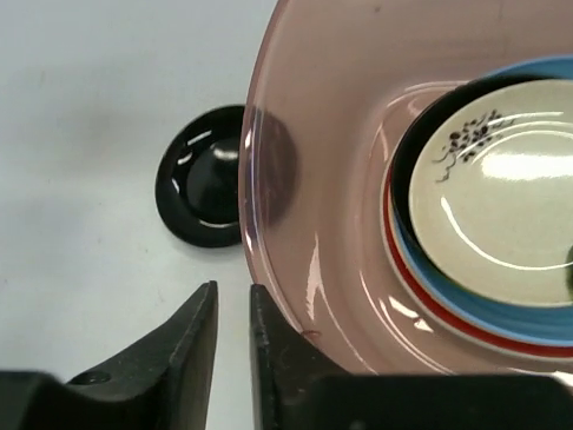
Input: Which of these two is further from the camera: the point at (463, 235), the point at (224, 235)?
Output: The point at (224, 235).
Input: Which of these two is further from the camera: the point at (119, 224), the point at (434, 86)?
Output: The point at (119, 224).
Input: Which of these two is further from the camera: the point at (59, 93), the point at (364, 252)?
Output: The point at (59, 93).
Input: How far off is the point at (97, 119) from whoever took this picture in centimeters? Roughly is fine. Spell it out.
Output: Fifty-six centimetres.
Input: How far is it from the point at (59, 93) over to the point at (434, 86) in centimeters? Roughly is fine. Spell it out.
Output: Forty-seven centimetres.
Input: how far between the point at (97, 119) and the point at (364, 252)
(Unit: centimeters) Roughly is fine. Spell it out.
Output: Thirty-seven centimetres.
